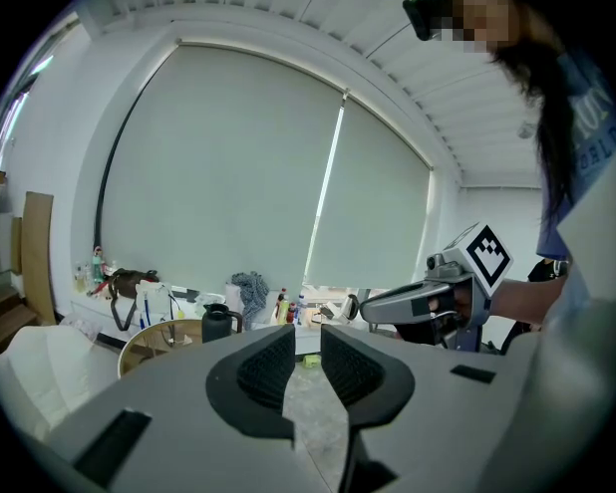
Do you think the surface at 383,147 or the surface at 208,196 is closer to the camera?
The surface at 208,196 is closer.
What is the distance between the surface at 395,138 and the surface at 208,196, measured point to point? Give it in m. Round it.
Just about 2.01m.
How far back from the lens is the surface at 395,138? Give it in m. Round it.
Somewhere near 1.42m.
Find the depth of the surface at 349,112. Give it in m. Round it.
1.15m, roughly.
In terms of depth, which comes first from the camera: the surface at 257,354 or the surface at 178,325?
That's the surface at 257,354.
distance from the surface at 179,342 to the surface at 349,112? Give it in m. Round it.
I get 2.12m.
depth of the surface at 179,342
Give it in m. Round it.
Looks like 0.51m.
